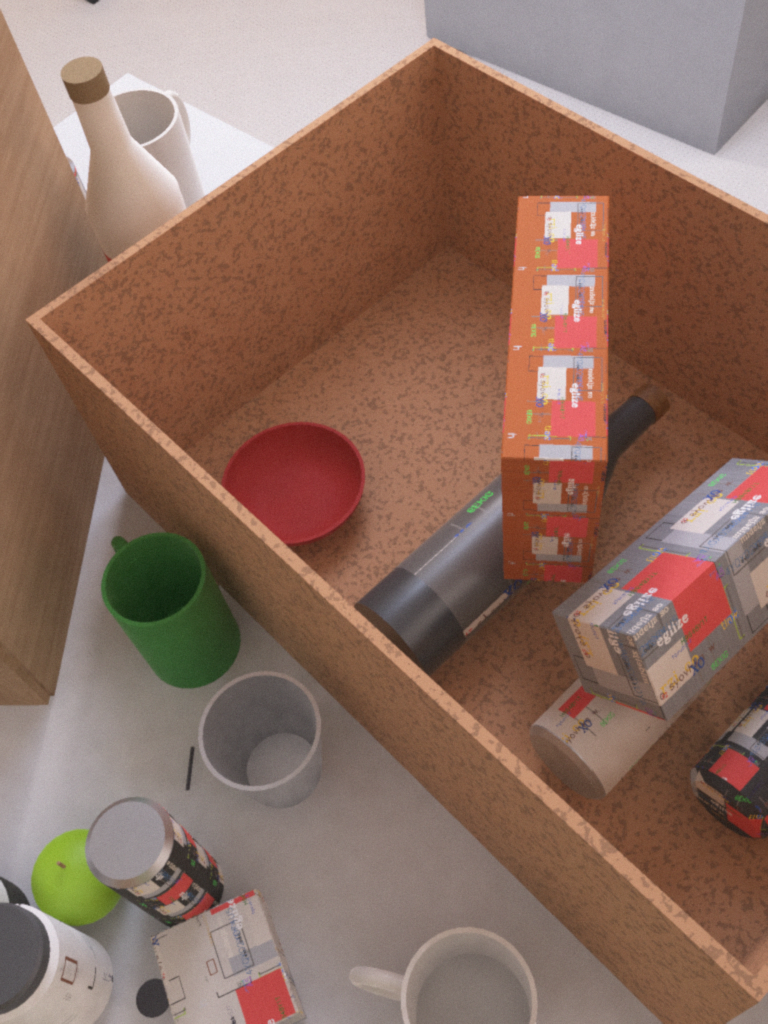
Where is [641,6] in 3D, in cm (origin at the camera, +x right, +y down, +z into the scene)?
(51.5, -101.1, 207.4)

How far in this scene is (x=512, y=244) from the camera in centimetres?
93.1

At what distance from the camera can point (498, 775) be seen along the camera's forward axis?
0.541 meters

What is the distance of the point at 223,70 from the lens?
2.558 metres

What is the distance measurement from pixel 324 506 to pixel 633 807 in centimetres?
33.9

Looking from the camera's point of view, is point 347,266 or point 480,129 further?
point 347,266

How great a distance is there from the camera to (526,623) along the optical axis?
2.606 feet

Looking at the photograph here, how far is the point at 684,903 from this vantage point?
26.67 inches

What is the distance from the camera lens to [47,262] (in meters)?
0.817

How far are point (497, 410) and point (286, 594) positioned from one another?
1.074 feet

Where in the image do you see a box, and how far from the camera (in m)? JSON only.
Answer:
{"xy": [228, 967], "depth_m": 0.660}

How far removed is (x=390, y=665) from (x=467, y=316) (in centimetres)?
48.6

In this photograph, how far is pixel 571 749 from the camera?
67.2cm

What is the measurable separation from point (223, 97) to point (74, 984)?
2.282m

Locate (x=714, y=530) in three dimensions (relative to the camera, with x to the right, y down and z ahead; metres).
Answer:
(0.212, 0.012, 0.664)

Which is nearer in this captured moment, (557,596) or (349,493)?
(557,596)

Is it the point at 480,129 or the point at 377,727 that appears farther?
the point at 480,129

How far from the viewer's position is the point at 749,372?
803 millimetres

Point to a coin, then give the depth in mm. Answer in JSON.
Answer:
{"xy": [152, 998], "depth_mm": 682}
